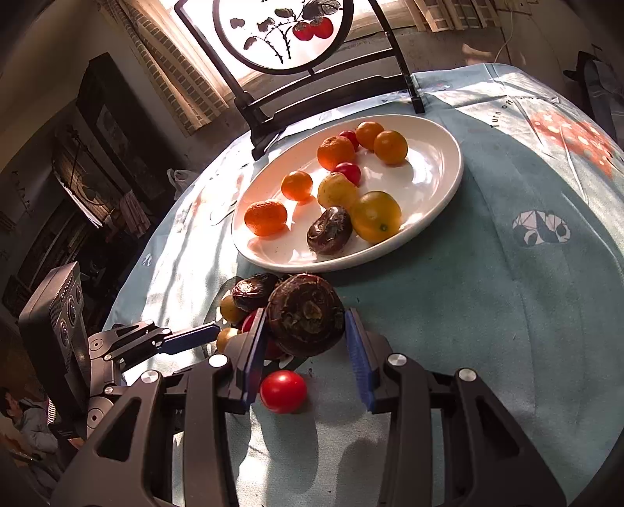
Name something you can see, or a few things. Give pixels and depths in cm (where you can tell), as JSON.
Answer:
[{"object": "red tomato", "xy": [283, 391], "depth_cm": 12.6}, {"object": "white plate", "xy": [429, 171], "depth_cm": 20.2}, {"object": "round dark brown fruit", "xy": [306, 316], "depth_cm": 11.1}, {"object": "black stand", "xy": [288, 35]}]

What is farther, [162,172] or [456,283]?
[162,172]

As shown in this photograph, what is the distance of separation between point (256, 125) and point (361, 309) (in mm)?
487

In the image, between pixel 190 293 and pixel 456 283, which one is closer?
pixel 456 283

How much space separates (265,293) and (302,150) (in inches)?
9.29

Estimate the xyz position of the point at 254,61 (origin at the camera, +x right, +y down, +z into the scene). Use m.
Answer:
(-0.116, -0.414, 0.381)

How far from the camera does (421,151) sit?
0.734 feet

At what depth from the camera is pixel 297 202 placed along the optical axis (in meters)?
0.28

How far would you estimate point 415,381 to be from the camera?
0.208 ft

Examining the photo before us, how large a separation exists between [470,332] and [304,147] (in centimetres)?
31.3

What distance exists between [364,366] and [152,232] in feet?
6.87

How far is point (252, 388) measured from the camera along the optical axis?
0.247 ft

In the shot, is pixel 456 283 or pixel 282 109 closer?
pixel 456 283

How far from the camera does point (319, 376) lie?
146 millimetres

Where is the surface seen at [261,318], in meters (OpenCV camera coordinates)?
(-0.023, 0.030, 0.110)

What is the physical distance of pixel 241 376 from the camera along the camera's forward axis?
0.07 metres

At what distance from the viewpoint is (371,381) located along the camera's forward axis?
7.1 cm

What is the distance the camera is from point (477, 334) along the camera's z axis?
110 mm
